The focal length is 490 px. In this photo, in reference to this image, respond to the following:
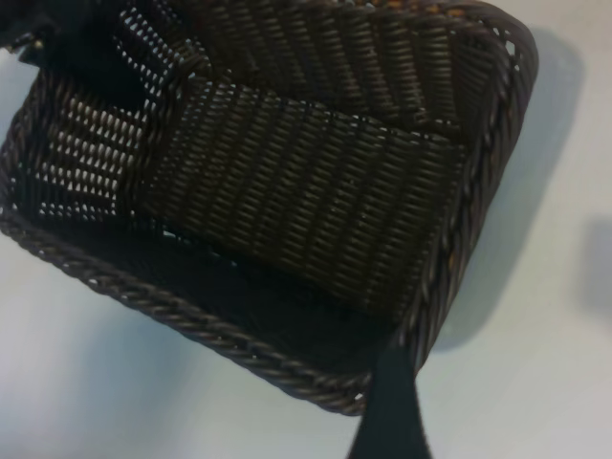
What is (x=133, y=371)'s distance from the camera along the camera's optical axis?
1.291 feet

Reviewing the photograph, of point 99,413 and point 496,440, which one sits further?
point 99,413

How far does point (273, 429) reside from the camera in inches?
12.99

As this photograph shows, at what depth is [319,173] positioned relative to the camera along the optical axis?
37.5 cm

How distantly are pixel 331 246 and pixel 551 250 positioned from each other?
14.2cm

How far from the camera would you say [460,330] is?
311 mm

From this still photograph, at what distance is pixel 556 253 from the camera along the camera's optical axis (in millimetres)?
309

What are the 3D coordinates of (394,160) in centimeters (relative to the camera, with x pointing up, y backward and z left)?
(4.3, -35.6, -6.2)

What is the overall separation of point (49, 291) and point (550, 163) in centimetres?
43.6

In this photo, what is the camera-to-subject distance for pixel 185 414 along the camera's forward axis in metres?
0.360

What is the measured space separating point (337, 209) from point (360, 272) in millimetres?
51

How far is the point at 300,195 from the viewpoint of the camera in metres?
0.375

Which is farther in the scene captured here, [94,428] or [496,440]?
[94,428]

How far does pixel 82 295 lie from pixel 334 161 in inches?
10.17

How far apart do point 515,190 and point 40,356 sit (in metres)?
0.415

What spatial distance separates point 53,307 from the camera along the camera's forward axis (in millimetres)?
452

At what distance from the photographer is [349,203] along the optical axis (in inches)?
14.11

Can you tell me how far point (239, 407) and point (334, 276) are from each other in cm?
11.3

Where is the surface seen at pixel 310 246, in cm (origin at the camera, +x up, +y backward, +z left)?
(-2.0, -35.8, -0.1)

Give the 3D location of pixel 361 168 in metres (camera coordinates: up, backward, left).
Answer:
(0.037, -0.364, -0.039)
